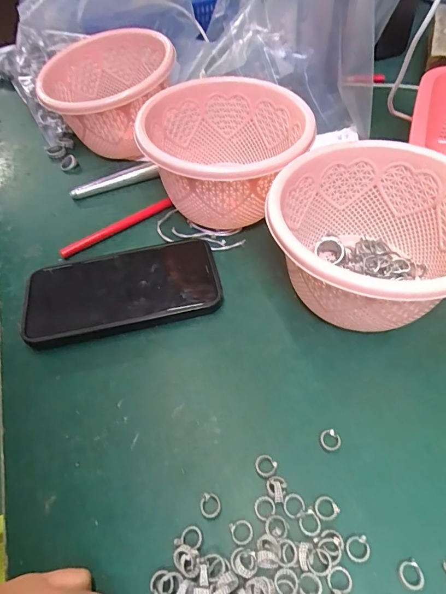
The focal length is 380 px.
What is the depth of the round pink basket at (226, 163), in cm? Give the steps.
Edges: (134, 136), (315, 136)
Physical size ≈ 16.9 cm
Apparent size = 315 - 134 = 181 px
Depth = focal length · physical size / apparent size = 380 · 16.9 / 181 = 35.5 cm
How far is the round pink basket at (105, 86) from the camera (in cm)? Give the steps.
Edges: (35, 84), (169, 84)
Physical size ≈ 15.2 cm
Apparent size = 169 - 35 = 134 px
Depth = focal length · physical size / apparent size = 380 · 15.2 / 134 = 43.1 cm
